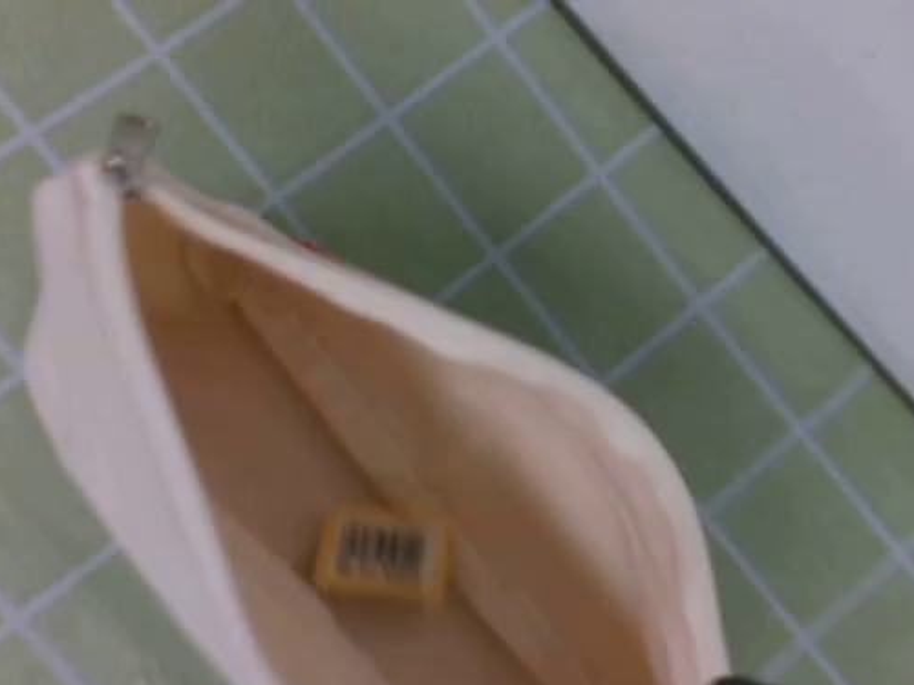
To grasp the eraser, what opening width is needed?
24mm
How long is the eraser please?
36mm
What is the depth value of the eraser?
295mm
